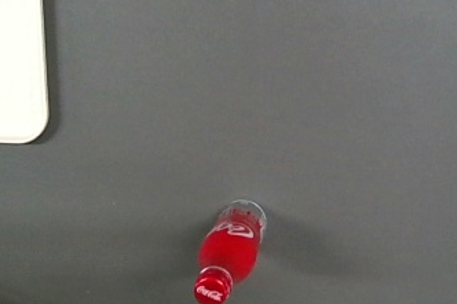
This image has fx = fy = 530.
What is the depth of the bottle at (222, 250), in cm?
49.2
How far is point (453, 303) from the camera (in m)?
0.624
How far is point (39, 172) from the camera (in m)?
0.595
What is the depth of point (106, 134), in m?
0.585
